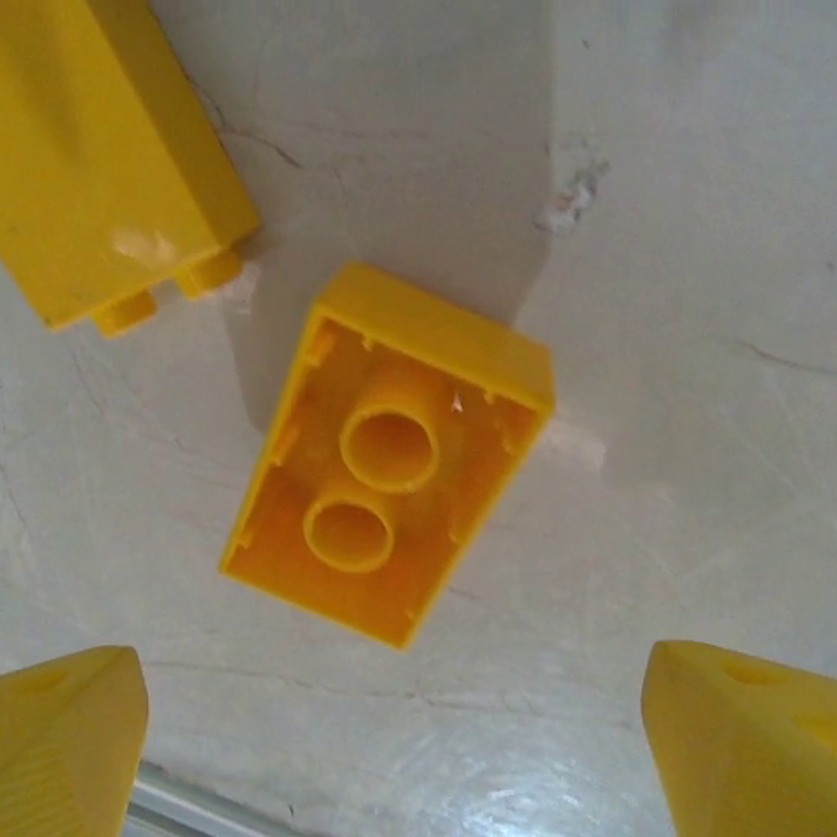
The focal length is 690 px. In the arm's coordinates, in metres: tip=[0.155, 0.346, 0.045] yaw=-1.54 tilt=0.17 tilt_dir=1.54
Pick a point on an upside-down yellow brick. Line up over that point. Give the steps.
Upside-down yellow brick: at (389, 454)
Spot straight below the gripper: (408, 601)
Gap right in the picture: about -0.003 m
Gap up in the picture: about 0.025 m
Picture right, in the arm's axes = (cos(yaw), sin(yaw)) = (cos(-1.54), sin(-1.54)) = (0.031, -1.000)
Picture up, in the arm's axes = (-sin(yaw), cos(yaw)) = (1.000, 0.031)
Move = gap right * picture right + gap up * picture up = -0.003 * (0.031, -1.000) + 0.025 * (1.000, 0.031) = (0.025, 0.004) m
Goal = tip + move = (0.155, 0.346) + (0.025, 0.004) = (0.180, 0.350) m
Distance to move = sqrt(0.025^2 + 0.004^2) = 0.025 m
Already lined up (within 0.02 m)? 0.025 >= 0.02, so no
